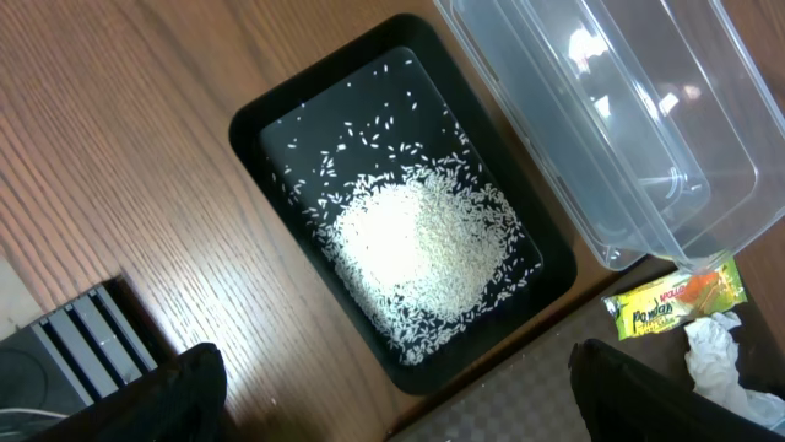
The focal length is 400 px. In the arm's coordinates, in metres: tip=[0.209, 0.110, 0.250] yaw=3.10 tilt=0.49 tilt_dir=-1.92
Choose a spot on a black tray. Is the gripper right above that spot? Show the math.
Black tray: pixel (401, 37)
Where the gripper would land: (346, 263)
Gap right in the image ≈ 0.045 m
Gap up in the image ≈ 0.198 m
Image right, in the arm's axes = (cos(yaw), sin(yaw)) = (cos(3.10), sin(3.10)) = (-0.999, 0.042)
Image up, in the arm's axes = (-sin(yaw), cos(yaw)) = (-0.042, -0.999)
Move = gap right × image right + gap up × image up = 0.045 × (-0.999, 0.042) + 0.198 × (-0.042, -0.999) = (-0.053, -0.196) m
Goal = tip + move = (0.209, 0.110) + (-0.053, -0.196) = (0.156, -0.086) m
Distance to move = √((-0.053)² + (-0.196)²) = 0.203 m
Lined up (within 0.02 m)? 0.203 ≥ 0.02, so no
